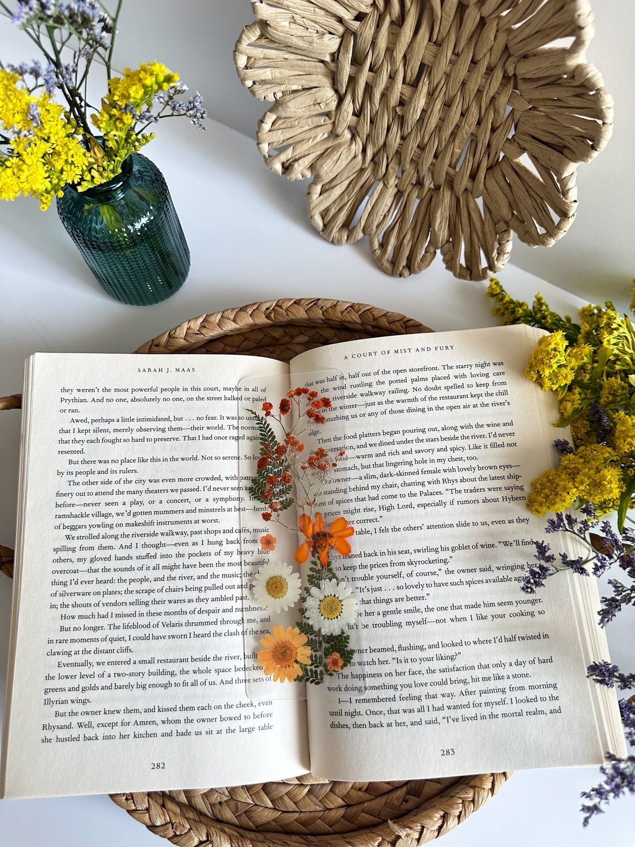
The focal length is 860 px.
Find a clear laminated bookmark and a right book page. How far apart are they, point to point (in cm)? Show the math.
Clear laminated bookmark: at (299, 540), depth ≈ 42.1 cm
Right book page: at (454, 570), depth ≈ 40.7 cm
Difference in the image plane ≈ 7.4 cm
Depth difference = 42.1 - 40.7 = 1.4 cm
Total distance = sqrt(difference in the image plane^2 + depth difference^2) = sqrt(7.4^2 + 1.4^2) = 7.5 cm
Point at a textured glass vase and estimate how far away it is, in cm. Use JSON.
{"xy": [128, 233], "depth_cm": 42.8}
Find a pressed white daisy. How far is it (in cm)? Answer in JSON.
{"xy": [331, 607], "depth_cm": 40.6}
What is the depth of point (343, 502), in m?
0.42
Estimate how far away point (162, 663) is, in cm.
40.2
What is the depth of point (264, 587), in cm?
40.8
